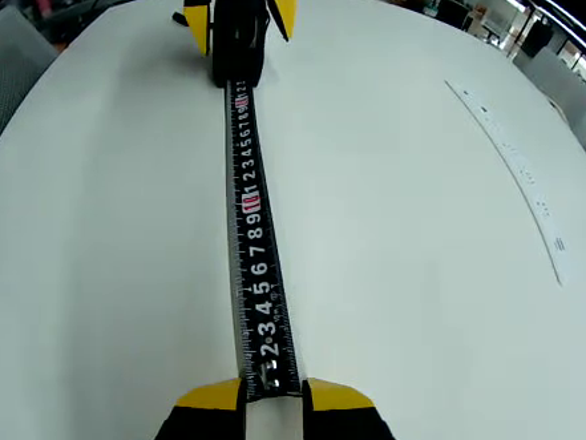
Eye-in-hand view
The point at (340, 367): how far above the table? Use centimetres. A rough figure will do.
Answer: 0 centimetres
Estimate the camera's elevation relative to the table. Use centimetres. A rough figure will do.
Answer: 14 centimetres
